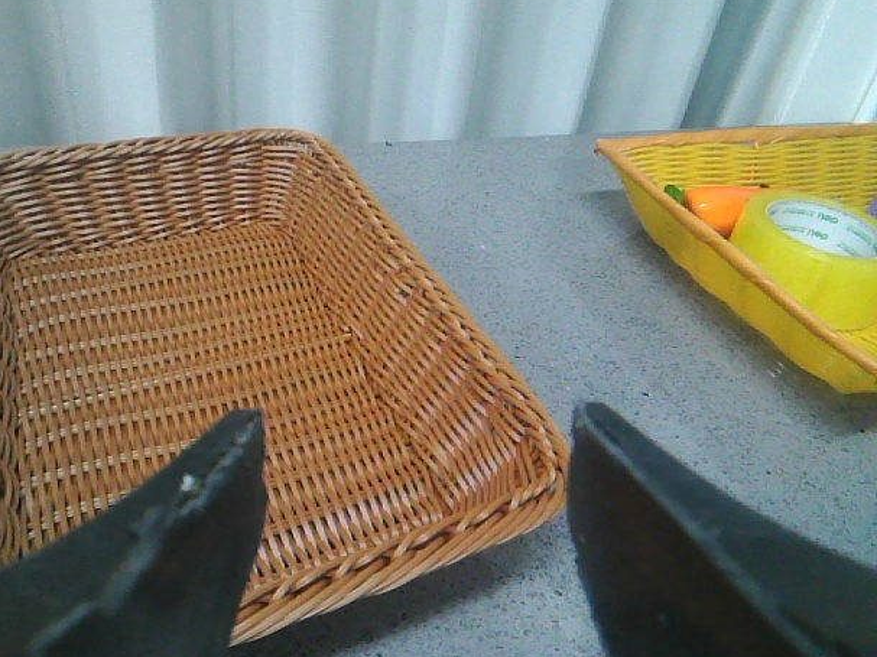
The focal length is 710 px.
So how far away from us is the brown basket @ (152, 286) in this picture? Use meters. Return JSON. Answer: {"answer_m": 0.420}
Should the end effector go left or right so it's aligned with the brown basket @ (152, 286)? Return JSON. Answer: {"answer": "left"}
